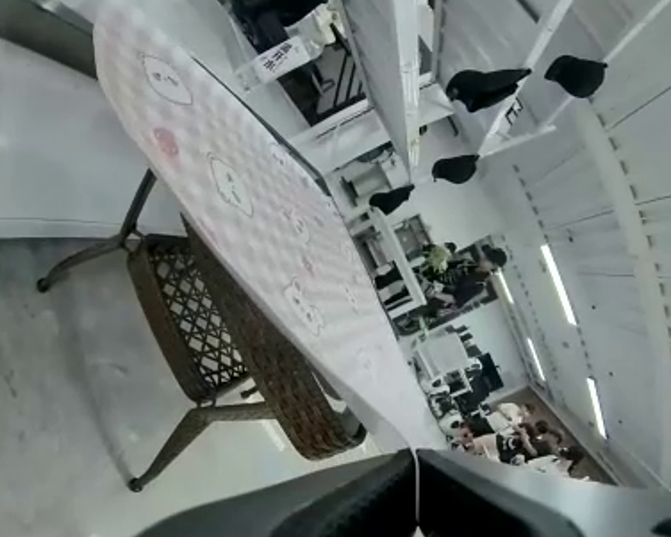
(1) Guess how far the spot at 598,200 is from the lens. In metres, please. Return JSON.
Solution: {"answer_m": 1.69}
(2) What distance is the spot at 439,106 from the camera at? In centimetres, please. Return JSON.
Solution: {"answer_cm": 141}
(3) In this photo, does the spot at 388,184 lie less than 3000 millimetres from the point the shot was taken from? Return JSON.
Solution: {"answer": false}
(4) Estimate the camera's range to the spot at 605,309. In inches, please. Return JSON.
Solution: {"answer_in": 77}
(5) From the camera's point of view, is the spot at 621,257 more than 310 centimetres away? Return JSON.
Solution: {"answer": false}
